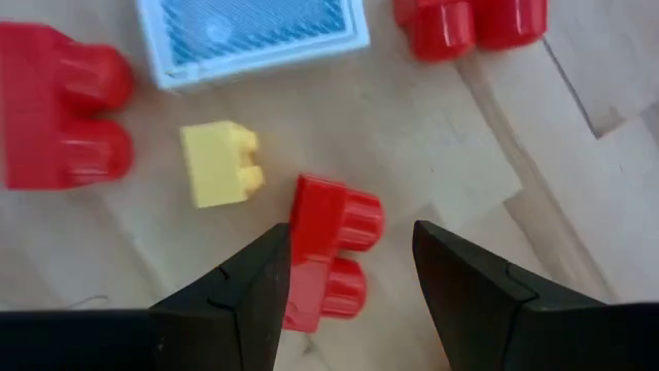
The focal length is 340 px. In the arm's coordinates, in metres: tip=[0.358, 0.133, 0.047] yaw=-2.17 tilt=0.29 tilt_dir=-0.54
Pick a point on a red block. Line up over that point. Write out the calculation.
Red block: pixel (65, 77)
Where the gripper would land: (354, 223)
Offset right in the picture ≈ -0.114 m
Offset up in the picture ≈ 0.058 m
Picture right, in the arm's axes = (cos(yaw), sin(yaw)) = (cos(-2.17), sin(-2.17)) = (-0.564, -0.826)
Picture up, in the arm's axes = (-sin(yaw), cos(yaw)) = (0.826, -0.564)
Move = offset right × picture right + offset up × picture up = -0.114 × (-0.564, -0.826) + 0.058 × (0.826, -0.564) = (0.112, 0.061) m
New position = tip + move = (0.358, 0.133) + (0.112, 0.061) = (0.470, 0.194) m
Distance to move = √(0.112² + 0.061²) = 0.128 m
Lined up before the move (within 0.02 m)? 0.128 ≥ 0.02, so no
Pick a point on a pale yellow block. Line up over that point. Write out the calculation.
Pale yellow block: pixel (220, 144)
Where the gripper would land: (354, 223)
Offset right in the picture ≈ -0.052 m
Offset up in the picture ≈ 0.032 m
Picture right, in the arm's axes = (cos(yaw), sin(yaw)) = (cos(-2.17), sin(-2.17)) = (-0.564, -0.826)
Picture up, in the arm's axes = (-sin(yaw), cos(yaw)) = (0.826, -0.564)
Move = offset right × picture right + offset up × picture up = -0.052 × (-0.564, -0.826) + 0.032 × (0.826, -0.564) = (0.056, 0.025) m
New position = tip + move = (0.358, 0.133) + (0.056, 0.025) = (0.414, 0.158) m
Distance to move = √(0.056² + 0.025²) = 0.061 m
Lined up before the move (within 0.02 m)? 0.061 ≥ 0.02, so no
